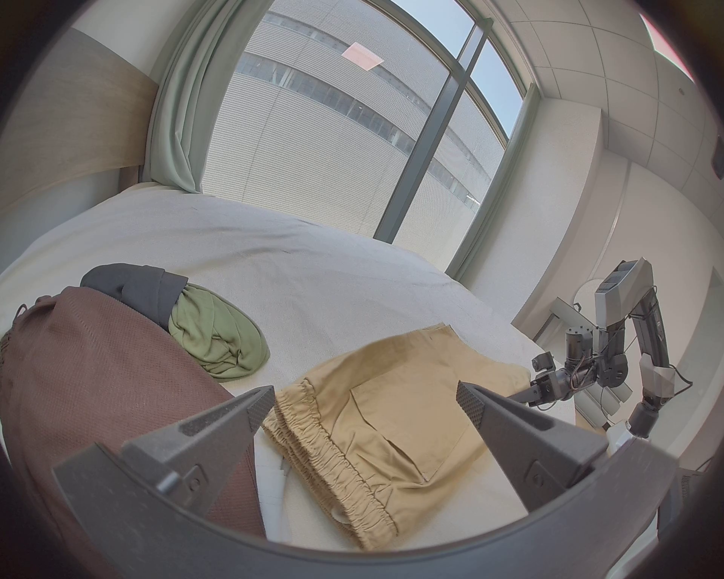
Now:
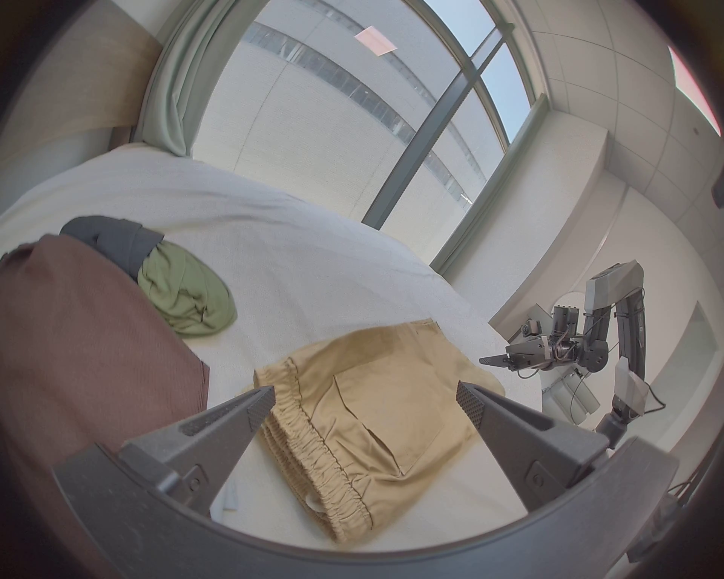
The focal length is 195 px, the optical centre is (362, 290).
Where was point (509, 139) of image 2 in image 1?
[507, 134]
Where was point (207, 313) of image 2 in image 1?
[242, 355]
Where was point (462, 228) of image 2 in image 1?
[473, 230]
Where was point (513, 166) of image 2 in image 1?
[515, 160]
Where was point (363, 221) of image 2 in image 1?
[375, 236]
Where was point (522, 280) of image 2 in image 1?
[540, 275]
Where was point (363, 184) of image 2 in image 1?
[370, 200]
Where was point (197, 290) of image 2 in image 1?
[229, 333]
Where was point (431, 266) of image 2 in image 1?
[447, 273]
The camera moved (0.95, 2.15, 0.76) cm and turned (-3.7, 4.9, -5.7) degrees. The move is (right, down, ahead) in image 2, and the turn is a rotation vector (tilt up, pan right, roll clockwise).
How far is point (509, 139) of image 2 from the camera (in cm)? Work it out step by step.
Same point in image 1: (507, 134)
Lens distortion: too large to triangulate
Depth by eye ~ 150.2 cm
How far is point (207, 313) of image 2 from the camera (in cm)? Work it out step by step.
Same point in image 1: (242, 355)
Lens distortion: too large to triangulate
Depth by eye ~ 17.6 cm
